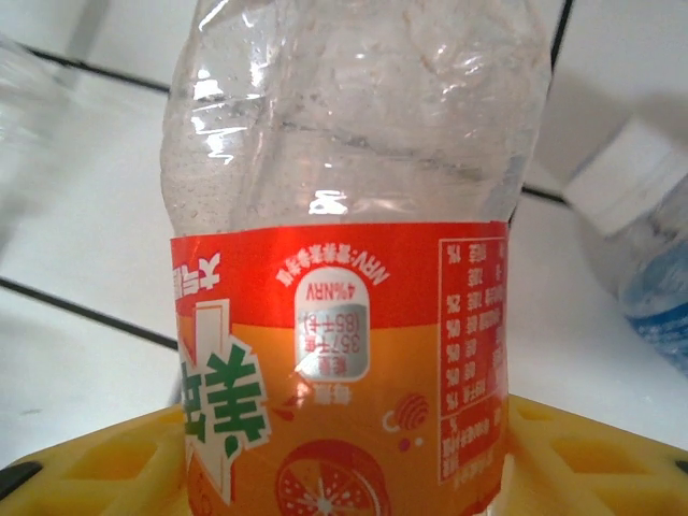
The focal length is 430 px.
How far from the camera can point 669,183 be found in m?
0.115

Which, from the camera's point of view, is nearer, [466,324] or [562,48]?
[466,324]

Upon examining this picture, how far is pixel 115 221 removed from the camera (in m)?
0.176

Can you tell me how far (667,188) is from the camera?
0.115 meters

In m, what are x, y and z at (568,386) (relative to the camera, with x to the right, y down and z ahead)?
(0.082, 0.045, 0.153)

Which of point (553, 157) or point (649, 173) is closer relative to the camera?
point (649, 173)

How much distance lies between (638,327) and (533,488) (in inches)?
3.71

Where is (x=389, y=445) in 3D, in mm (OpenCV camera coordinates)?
(6, 25, 57)

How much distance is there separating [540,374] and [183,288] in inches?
5.37

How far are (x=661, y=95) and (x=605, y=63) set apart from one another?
0.024 meters

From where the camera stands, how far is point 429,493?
0.059 m

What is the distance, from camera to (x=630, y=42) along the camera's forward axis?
17.0 cm

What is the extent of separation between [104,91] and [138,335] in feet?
0.356

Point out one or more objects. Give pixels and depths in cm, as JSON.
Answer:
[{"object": "orange-labelled bottle", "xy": [342, 356], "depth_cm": 5.6}]

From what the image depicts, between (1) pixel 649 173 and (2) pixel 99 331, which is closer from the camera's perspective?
(1) pixel 649 173

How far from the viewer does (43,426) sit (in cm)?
16.7

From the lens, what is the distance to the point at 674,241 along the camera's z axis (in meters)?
0.114

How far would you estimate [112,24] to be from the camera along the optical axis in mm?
190
